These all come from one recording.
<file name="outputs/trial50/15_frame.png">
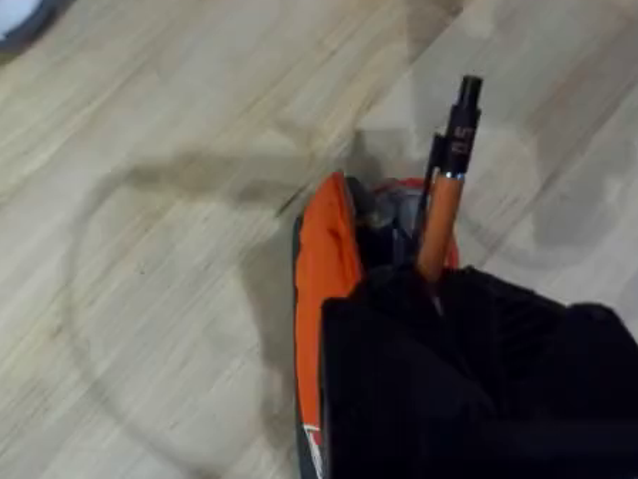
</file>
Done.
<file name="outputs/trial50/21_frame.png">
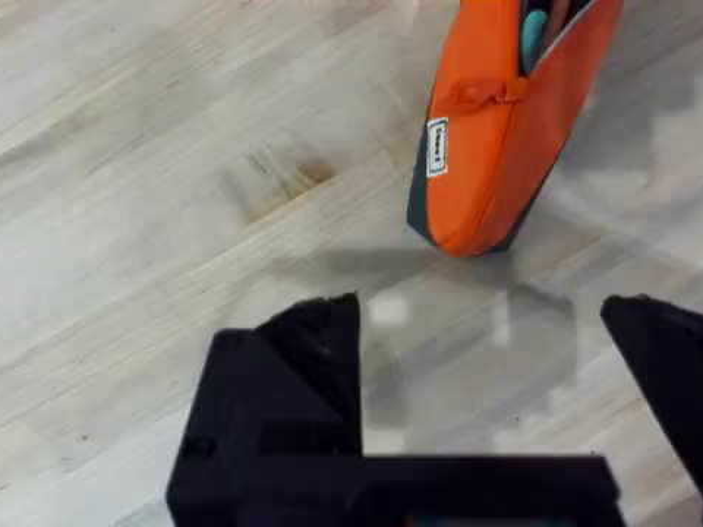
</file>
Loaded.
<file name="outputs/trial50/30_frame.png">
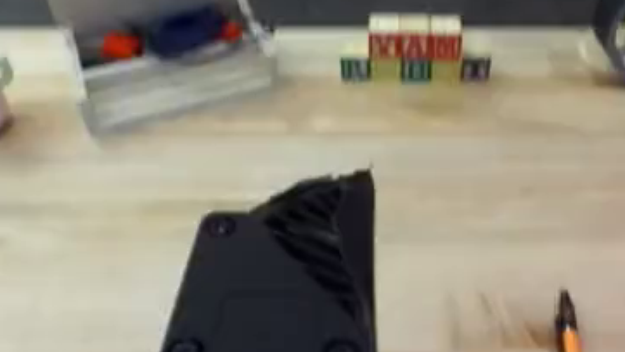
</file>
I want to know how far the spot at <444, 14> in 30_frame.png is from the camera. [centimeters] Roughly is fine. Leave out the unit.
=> 238
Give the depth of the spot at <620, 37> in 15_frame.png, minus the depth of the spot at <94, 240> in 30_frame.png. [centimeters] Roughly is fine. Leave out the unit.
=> -11
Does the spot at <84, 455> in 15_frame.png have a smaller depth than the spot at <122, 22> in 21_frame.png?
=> Yes.
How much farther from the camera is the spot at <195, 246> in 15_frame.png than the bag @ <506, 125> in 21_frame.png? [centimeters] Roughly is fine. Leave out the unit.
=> 5
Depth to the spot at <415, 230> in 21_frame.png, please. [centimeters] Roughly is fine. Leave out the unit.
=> 38
